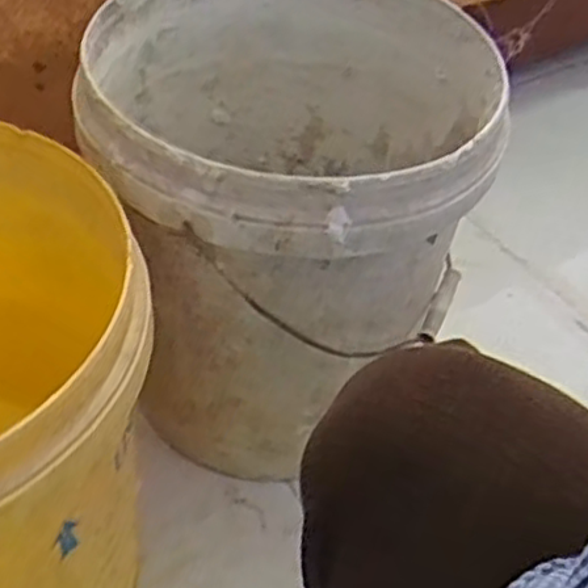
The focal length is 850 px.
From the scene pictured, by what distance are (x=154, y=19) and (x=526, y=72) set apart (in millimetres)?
662

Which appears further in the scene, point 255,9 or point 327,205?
point 255,9

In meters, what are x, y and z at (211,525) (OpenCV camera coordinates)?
(-0.073, 0.205, 0.747)

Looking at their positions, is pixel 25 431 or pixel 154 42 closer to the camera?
pixel 25 431

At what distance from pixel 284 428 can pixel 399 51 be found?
1.096ft

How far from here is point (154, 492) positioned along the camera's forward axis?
0.764m

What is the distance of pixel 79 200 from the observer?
1.784 ft

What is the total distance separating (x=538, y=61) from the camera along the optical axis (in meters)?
1.196

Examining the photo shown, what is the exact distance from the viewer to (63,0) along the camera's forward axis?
29.96 inches

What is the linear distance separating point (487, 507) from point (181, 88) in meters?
0.527

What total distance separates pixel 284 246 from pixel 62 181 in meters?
0.154

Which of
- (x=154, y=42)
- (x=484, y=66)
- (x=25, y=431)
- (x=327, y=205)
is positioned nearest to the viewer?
(x=25, y=431)

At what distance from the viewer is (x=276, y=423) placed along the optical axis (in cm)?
70.5

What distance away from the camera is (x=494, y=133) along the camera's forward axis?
564 mm

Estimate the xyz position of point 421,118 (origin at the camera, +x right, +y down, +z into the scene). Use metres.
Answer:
(0.108, -0.150, 0.734)

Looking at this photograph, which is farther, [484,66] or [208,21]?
[208,21]

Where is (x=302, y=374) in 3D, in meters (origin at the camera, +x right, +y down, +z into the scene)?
(0.006, 0.063, 0.661)

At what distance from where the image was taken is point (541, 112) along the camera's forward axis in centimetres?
121.2

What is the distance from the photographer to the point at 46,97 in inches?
30.85

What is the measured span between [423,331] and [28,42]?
43.7 cm

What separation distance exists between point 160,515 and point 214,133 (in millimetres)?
364

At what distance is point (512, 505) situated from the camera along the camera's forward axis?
0.368m

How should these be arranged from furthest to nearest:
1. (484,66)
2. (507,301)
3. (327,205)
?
(507,301)
(484,66)
(327,205)
